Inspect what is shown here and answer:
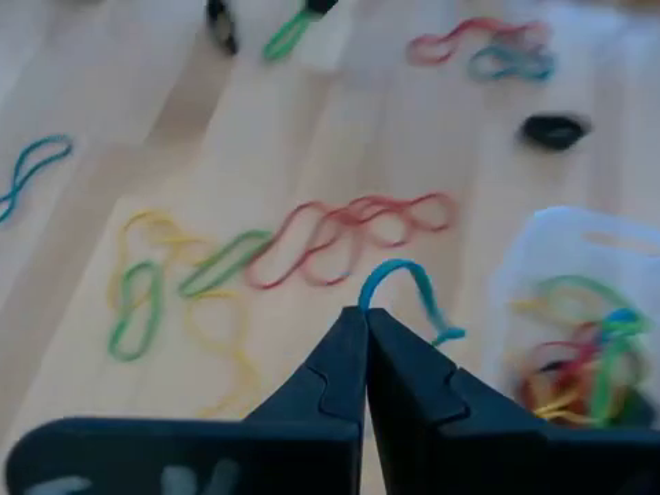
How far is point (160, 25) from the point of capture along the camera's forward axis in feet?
1.407

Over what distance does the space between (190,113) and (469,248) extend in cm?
26.5

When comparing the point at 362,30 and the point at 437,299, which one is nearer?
the point at 437,299

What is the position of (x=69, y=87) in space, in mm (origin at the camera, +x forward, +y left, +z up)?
(397, 240, 147)

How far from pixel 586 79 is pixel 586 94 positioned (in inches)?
0.70

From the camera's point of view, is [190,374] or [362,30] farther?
[362,30]

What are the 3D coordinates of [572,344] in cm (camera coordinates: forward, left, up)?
(32.7, -17.5, -7.0)

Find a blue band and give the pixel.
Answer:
(407, 292)

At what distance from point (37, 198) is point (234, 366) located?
217 mm

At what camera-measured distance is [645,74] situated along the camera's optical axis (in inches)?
16.92

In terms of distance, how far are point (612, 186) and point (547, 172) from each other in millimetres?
54

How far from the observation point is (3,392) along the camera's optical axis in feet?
0.978

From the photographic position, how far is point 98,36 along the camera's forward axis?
0.421 meters

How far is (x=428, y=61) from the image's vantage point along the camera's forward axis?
1.393ft

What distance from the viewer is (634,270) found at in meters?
0.355

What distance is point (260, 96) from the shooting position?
40.1 cm

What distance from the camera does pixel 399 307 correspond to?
0.335 meters

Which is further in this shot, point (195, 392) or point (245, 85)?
point (245, 85)
